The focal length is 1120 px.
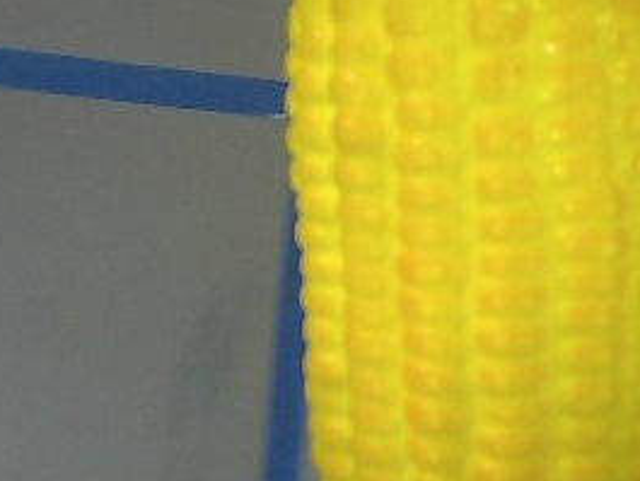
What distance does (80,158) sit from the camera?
318 millimetres

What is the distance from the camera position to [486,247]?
11.8cm

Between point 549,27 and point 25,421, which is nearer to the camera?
point 549,27

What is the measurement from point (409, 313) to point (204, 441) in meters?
0.208

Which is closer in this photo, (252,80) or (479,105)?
(479,105)

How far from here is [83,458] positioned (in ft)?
1.046

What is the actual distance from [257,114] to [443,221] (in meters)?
0.207

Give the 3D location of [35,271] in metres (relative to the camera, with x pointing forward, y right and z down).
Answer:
(0.317, -0.078, 0.009)

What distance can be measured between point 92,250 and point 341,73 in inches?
8.20

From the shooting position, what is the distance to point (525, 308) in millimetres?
118

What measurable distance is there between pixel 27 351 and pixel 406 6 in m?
0.227

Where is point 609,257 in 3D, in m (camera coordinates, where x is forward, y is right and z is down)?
(0.118, 0.031, 0.002)

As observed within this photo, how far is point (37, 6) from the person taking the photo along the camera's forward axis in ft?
1.038

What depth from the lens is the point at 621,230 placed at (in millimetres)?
117

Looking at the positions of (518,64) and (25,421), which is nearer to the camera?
(518,64)

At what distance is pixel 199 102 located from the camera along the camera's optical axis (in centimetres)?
32.0

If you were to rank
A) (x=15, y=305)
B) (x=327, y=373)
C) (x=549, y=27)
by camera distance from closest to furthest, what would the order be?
1. (x=549, y=27)
2. (x=327, y=373)
3. (x=15, y=305)

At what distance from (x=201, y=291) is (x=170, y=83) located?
0.059 metres

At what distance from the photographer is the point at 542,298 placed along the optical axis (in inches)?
4.65

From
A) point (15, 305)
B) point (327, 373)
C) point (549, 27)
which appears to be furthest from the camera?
point (15, 305)

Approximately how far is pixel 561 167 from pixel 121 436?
0.228 metres

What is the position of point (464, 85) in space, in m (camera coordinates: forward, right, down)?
(0.115, 0.015, -0.016)

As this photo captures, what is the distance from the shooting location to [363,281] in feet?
0.413
